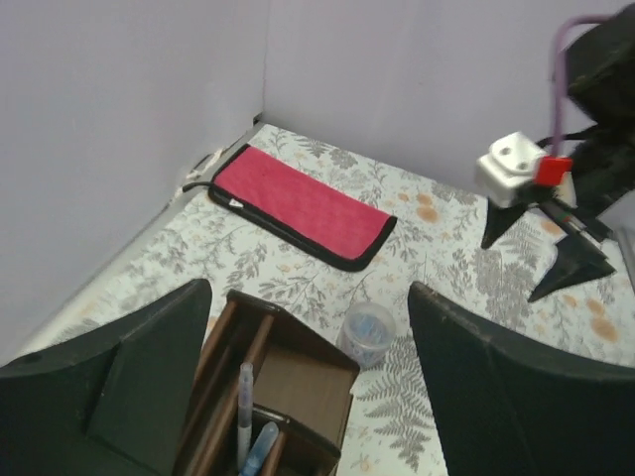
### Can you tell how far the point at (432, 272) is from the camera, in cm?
Approximately 58 cm.

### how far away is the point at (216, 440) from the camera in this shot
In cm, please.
It's about 26 cm away.

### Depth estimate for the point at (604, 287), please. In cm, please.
It's roughly 61 cm from the lens.

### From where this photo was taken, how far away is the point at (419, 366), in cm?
Roughly 47 cm from the viewpoint.

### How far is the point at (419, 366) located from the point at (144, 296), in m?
Just about 0.35 m.

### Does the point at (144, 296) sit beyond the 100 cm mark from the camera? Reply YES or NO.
NO.

